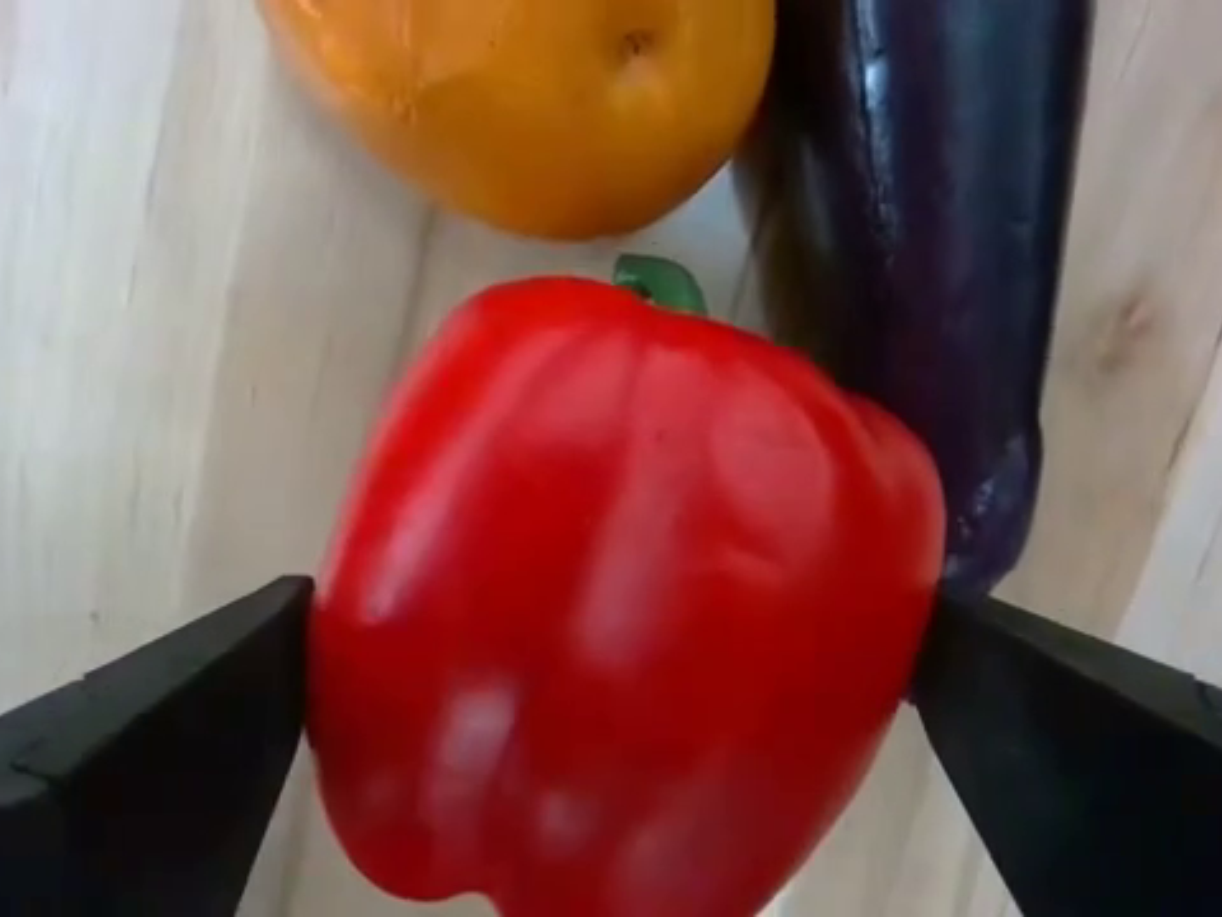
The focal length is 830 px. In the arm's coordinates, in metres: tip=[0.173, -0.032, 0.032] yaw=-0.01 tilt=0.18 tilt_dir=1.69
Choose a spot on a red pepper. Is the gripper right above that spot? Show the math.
Red pepper: at (635, 510)
Going straight down, the gripper lands at: (613, 610)
Error right in the image ≈ 0.001 m
Error up in the image ≈ 0.019 m
Image right, in the arm's axes = (cos(yaw), sin(yaw)) = (cos(-0.01), sin(-0.01)) = (1.000, -0.010)
Image up, in the arm's axes = (-sin(yaw), cos(yaw)) = (0.010, 1.000)
Move = error right × image right + error up × image up = 0.001 × (1.000, -0.010) + 0.019 × (0.010, 1.000) = (0.001, 0.019) m
Goal = tip + move = (0.173, -0.032) + (0.001, 0.019) = (0.174, -0.013) m
Length of the move = √(0.001² + 0.019²) = 0.019 m
Lined up (within 0.02 m)? 0.019 < 0.02, so yes
